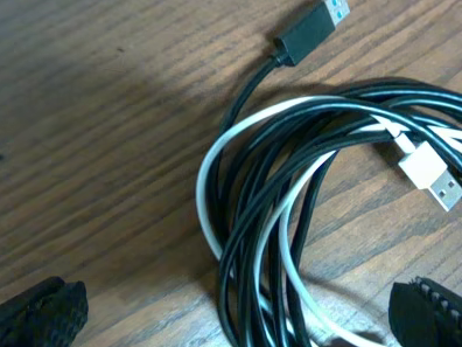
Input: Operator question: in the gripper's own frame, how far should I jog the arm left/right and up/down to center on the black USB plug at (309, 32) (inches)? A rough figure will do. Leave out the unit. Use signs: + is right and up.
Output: [1, 2]
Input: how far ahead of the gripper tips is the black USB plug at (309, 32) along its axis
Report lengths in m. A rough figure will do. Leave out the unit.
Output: 0.10
